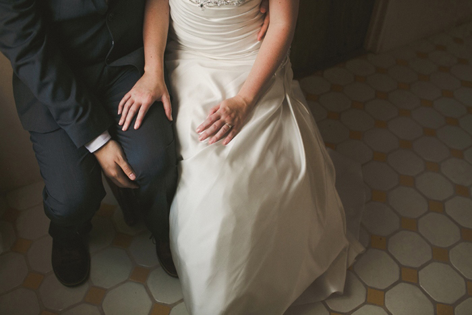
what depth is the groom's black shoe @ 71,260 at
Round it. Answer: approximately 2.2 metres
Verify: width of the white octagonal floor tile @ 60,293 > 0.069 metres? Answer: yes
